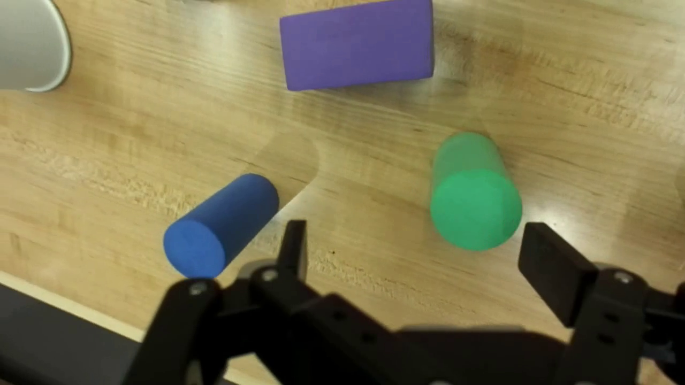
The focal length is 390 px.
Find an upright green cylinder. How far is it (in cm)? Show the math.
Position in the image: (476, 209)
Edges: (430, 213), (506, 174)
Apparent size = sqrt((506 - 430)^2 + (213 - 174)^2) = 85 px
True size: about 3.6 cm
Depth = focal length * true size / apparent size = 390 * 3.6 / 85 = 16.5 cm
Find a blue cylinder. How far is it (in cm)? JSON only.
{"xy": [213, 226], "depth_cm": 21.5}
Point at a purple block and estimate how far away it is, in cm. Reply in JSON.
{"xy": [357, 45], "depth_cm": 19.3}
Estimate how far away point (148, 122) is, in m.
0.287
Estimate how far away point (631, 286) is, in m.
0.110
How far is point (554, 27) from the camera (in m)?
0.204
